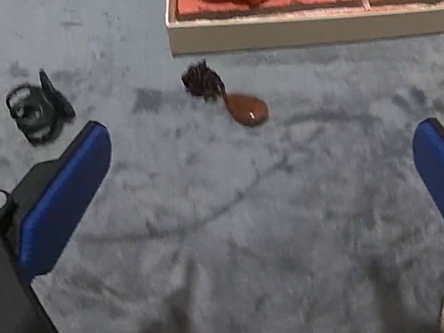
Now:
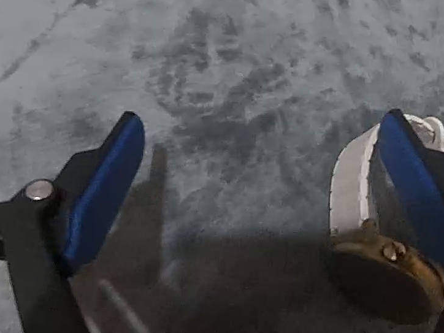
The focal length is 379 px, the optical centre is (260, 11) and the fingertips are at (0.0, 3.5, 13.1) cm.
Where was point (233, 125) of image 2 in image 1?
[388, 266]
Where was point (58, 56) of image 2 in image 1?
[264, 208]
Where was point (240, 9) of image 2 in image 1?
[395, 185]
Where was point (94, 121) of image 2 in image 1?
[296, 260]
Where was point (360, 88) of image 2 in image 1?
out of view
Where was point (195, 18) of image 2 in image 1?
[366, 191]
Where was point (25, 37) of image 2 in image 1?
[231, 188]
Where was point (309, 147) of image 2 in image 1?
[431, 280]
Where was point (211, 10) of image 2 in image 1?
[376, 186]
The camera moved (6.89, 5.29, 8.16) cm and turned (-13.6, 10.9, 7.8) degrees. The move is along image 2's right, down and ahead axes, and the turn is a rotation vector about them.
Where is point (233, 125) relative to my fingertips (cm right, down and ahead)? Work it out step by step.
In image 1: (388, 266)
Lens distortion: too large to triangulate
Depth by eye ≈ 14.9 cm
Right of the camera = (x - centre x) * depth / focal length = (233 - 260) * 14.9 / 379 = -1.1 cm
Down from the camera = (y - centre y) * depth / focal length = (125 - 11) * 14.9 / 379 = 4.5 cm
Offset = (right, down, depth) - fingertips = (-1.1, 4.5, 14.9) - (0.0, 3.5, 13.1) = (-1.1, 1.0, 1.8) cm
Would closing now pinch that exact spot? maybe
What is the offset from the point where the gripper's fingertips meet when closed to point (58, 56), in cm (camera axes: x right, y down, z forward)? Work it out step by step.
In image 1: (264, 208)
Lens distortion: too large to triangulate
Depth by eye ≈ 16.3 cm
Right of the camera ≈ -9.7 cm
Down from the camera ≈ 2.1 cm
Offset = (right, down, depth) - fingertips = (-9.7, 2.1, 16.3) - (0.0, 3.5, 13.1) = (-9.7, -1.4, 3.2) cm
Would closing now pinch that exact spot? no
